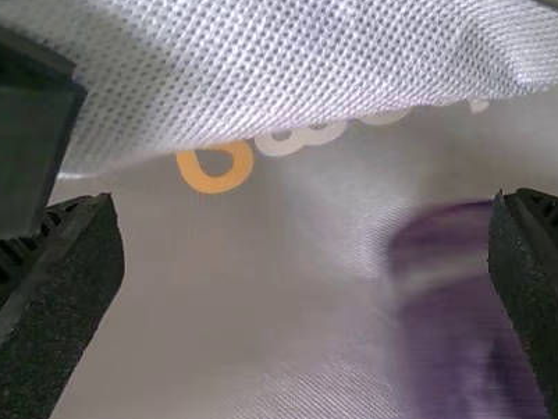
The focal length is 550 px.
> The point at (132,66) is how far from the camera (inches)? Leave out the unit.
3.1
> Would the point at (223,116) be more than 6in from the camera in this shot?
nope
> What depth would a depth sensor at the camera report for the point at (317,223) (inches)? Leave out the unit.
9.4
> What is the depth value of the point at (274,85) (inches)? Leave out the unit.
3.3
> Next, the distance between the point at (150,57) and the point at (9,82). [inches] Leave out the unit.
0.8
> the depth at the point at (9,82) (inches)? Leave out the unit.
2.6
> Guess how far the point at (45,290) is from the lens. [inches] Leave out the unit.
3.5
